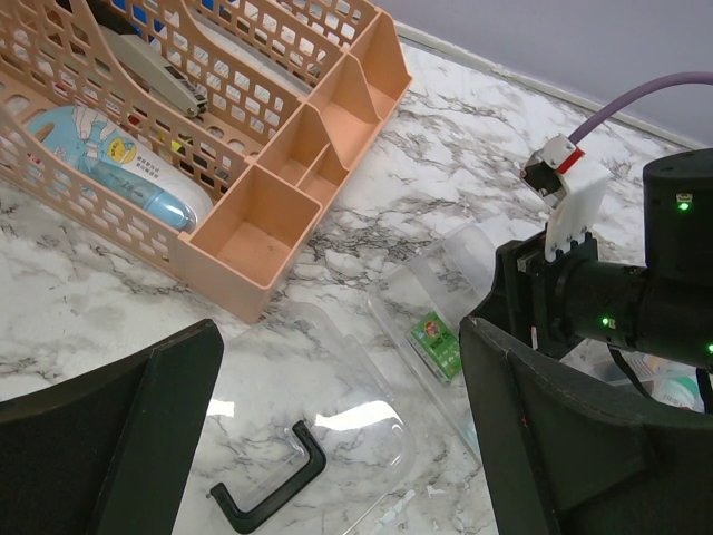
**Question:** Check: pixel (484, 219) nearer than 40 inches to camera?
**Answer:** Yes.

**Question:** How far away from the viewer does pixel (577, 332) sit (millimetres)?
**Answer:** 309 millimetres.

